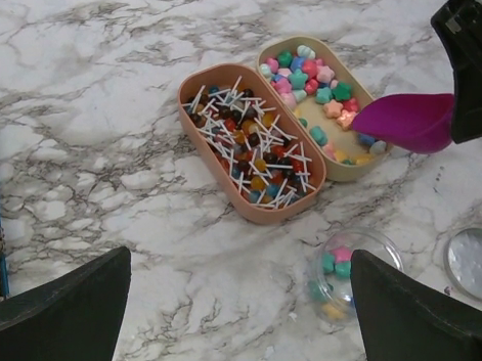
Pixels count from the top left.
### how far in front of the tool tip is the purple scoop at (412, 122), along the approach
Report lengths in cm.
Projected onto the approach axis, the distance from the fingertips to the purple scoop at (412, 122) comes to 22.6 cm.

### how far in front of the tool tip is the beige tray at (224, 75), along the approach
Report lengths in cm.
Projected onto the approach axis, the distance from the fingertips to the beige tray at (224, 75) comes to 34.1 cm.

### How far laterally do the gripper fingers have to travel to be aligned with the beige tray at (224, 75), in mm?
Lining my fingers up with the beige tray at (224, 75) takes a sideways move of 32 mm to the left.

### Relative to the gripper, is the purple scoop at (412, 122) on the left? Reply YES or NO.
NO.

